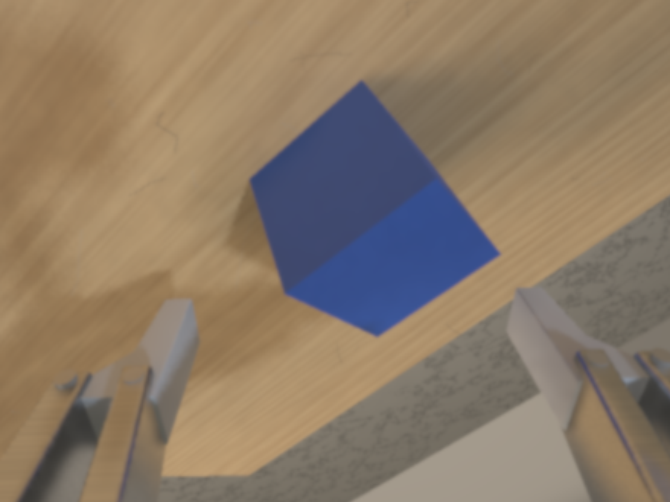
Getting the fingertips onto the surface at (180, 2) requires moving 40 mm left, 83 mm up and 7 mm forward.
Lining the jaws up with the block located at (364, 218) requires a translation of 0 mm right and 39 mm up.
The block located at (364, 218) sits 104 mm from the camera.
